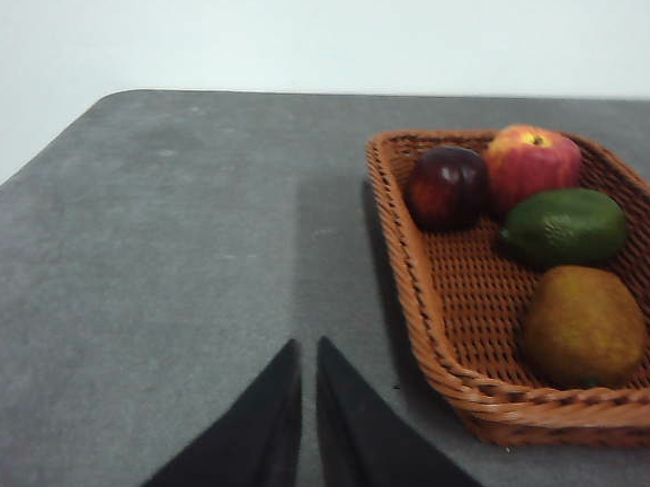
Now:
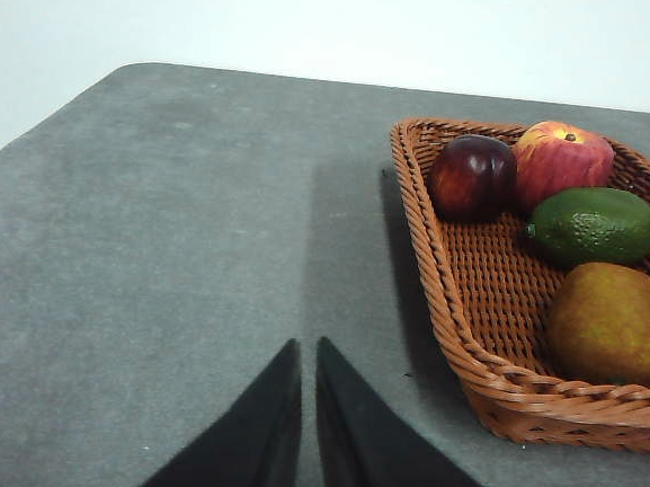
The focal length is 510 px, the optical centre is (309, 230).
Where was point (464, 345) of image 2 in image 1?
[440, 360]
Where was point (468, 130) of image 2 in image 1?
[441, 139]
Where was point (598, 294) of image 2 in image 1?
[567, 298]
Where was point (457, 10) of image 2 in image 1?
[428, 17]
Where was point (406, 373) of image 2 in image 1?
[393, 386]
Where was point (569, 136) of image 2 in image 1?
[537, 140]
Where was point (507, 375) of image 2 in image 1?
[480, 387]
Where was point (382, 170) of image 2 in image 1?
[364, 182]
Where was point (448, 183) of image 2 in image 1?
[424, 194]
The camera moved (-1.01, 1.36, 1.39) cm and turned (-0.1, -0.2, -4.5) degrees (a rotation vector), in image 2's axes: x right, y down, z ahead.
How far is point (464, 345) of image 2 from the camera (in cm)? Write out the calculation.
Match in image 1: (440, 360)
Lens distortion: small
With the camera's turn undone = (440, 360) rotated by (0.1, 0.2, 4.5) degrees = (431, 369)
Disparity in x = 431 − 464 = -33 px
Pixels from centre = 431 − 309 = 122 px
Depth = (focal length × move right − pixels from centre × move ahead) ÷ disparity = (510 × (-1.01) − 122 × 1.39) ÷ (-33) = (-515.1 − 169.58) ÷ (-33) = -684.68 ÷ (-33) = 20.7 cm
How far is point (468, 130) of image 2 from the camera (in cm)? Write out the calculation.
Match in image 1: (441, 139)
Lens distortion: small
With the camera's turn undone = (441, 139) rotated by (0.1, 0.2, 4.5) degrees = (450, 149)
Disparity in y = 149 − 130 = 19 px
Pixels from centre = 149 − 230 = -81 px
Depth = (focal length × move down − pixels from centre × move ahead) ÷ disparity = (510 × 1.36 − (-81) × 1.39) ÷ 19 = (693.6 − (-112.59)) ÷ 19 = 806.19 ÷ 19 = 42.4 cm
